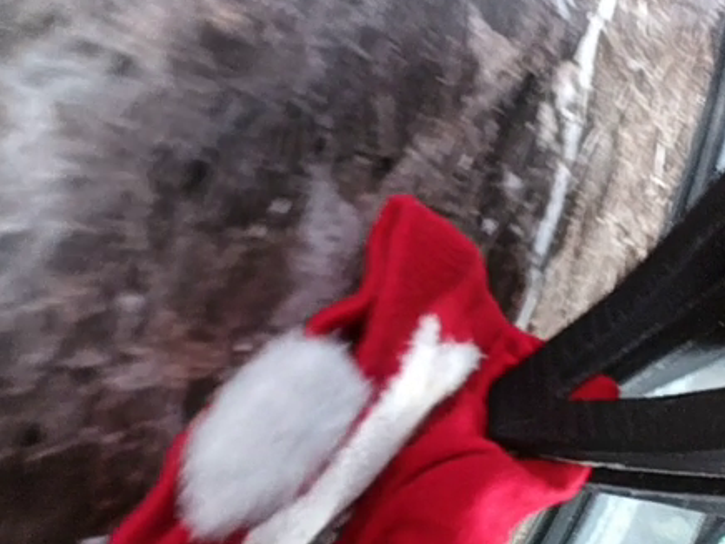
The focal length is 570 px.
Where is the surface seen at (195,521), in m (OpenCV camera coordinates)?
(-0.025, 0.036, 0.076)

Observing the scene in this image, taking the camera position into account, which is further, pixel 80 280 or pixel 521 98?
pixel 521 98

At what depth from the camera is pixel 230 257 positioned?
0.076 metres

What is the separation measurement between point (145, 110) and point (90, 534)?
57 mm

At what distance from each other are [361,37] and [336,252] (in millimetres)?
34

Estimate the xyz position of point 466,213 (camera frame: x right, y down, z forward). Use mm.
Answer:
(20, -11, 111)

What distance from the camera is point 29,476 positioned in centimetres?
6.0

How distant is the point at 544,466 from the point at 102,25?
99 mm

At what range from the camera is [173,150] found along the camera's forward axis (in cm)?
6.8

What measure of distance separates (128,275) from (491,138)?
7.7 centimetres

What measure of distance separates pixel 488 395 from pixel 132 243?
0.074 metres

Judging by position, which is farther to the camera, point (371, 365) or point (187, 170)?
point (371, 365)

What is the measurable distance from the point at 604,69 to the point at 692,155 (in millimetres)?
110

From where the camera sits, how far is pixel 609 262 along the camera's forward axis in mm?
168

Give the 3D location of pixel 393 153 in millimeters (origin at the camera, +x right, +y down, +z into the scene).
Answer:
(5, -20, 94)

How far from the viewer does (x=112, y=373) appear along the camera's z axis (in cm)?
6.7

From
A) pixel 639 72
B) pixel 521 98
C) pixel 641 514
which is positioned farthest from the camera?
pixel 641 514

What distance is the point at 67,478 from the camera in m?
0.064

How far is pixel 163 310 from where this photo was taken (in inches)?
2.79

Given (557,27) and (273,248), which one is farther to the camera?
(557,27)

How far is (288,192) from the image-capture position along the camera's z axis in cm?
8.1

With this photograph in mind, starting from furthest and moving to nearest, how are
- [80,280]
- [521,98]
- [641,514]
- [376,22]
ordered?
[641,514], [521,98], [376,22], [80,280]

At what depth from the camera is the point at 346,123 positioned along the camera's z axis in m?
0.086
